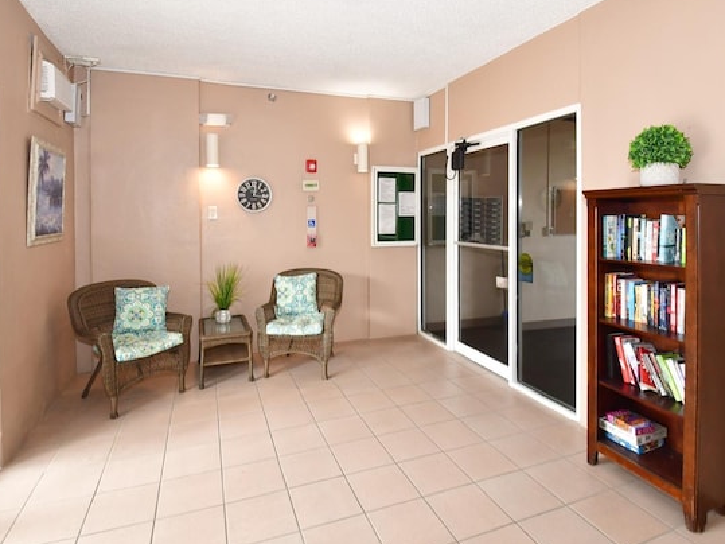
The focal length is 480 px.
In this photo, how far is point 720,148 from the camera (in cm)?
240

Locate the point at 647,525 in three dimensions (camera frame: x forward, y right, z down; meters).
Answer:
(2.30, 1.37, 1.22)

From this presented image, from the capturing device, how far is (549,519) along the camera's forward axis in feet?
7.74

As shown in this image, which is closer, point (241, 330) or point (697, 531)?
point (697, 531)

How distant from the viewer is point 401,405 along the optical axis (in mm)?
3804

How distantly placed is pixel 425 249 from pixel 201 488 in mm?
3827

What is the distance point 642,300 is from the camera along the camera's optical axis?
2.62m

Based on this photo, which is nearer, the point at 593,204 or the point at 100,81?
the point at 593,204

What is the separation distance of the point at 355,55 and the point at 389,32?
577 mm

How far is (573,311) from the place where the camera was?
138 inches

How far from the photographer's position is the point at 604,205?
2.74 m

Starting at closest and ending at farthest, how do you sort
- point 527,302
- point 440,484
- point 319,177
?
point 440,484, point 527,302, point 319,177

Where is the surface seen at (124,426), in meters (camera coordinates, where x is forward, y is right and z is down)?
(3.50, -1.71, 1.10)

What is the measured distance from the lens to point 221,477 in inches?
110

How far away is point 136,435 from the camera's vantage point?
3342mm

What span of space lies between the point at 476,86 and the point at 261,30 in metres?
2.02

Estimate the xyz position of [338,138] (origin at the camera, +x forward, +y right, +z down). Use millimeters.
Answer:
(5422, -271, -1515)

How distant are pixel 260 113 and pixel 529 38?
2774 mm

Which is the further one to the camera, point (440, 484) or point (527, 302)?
point (527, 302)

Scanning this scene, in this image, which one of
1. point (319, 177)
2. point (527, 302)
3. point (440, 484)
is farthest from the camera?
point (319, 177)

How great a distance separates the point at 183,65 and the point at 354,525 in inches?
161

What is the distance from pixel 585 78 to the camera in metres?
3.25

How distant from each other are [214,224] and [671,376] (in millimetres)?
4173
